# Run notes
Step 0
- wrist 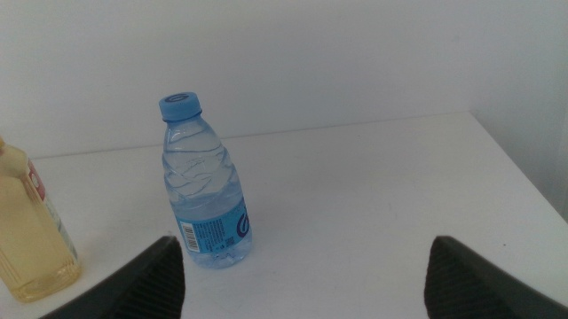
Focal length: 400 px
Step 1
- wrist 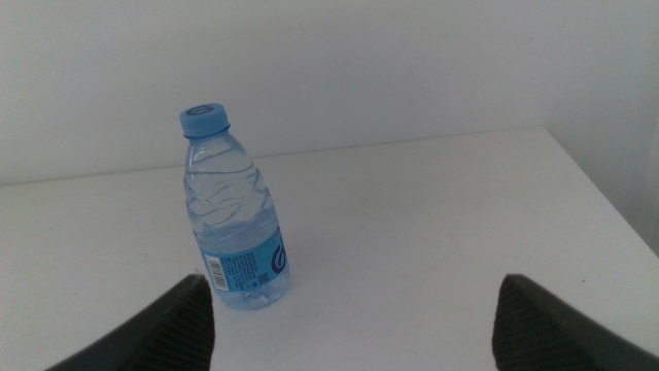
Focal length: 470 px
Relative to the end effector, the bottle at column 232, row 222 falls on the left.
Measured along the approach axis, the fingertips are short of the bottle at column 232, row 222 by 8.3 inches.
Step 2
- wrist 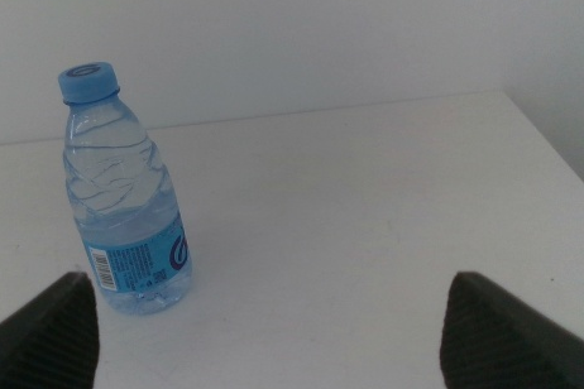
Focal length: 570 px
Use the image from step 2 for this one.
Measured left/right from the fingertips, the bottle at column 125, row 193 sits 3.0 inches to the left.
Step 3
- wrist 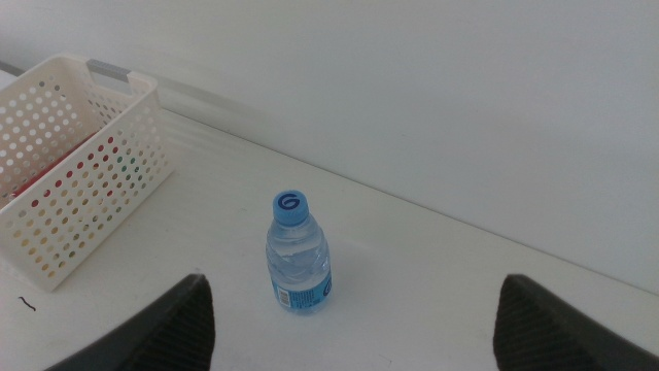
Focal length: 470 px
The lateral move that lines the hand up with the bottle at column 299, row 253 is 1.5 inches to the left.
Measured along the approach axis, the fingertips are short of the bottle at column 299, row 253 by 11.7 inches.
